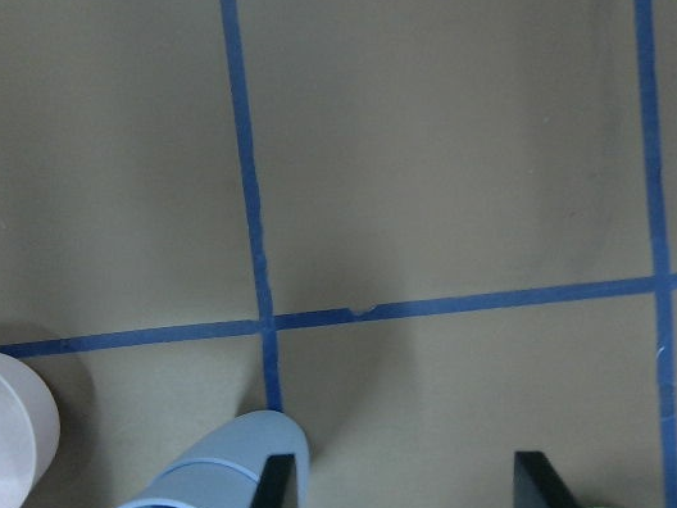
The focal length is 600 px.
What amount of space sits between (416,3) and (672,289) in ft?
0.73

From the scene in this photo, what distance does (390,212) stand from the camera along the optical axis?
0.36 m

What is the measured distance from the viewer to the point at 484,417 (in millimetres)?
362

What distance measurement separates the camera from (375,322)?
0.37m

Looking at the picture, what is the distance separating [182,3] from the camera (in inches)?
14.33

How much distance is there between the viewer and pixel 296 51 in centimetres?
35.8

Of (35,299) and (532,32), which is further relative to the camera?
(35,299)

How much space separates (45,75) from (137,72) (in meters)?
0.06

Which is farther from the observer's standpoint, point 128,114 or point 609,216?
point 128,114

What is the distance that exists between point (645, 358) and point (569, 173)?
119mm

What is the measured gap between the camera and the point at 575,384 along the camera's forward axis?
35.3cm

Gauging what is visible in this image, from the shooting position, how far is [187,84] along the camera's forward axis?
36.8cm

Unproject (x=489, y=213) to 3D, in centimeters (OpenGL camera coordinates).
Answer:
(8.9, 2.4, -35.2)

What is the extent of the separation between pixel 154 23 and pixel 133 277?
15.6cm

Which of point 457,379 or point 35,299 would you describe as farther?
point 35,299

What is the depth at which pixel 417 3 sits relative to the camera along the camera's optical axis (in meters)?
0.35

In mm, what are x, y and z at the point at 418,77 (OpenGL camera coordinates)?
(47, 103, -350)

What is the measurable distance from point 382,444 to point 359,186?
16.2 centimetres

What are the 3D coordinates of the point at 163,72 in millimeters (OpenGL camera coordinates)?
(-106, 110, -369)

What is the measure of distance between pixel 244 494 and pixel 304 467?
0.10 m

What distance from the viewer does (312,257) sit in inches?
14.48
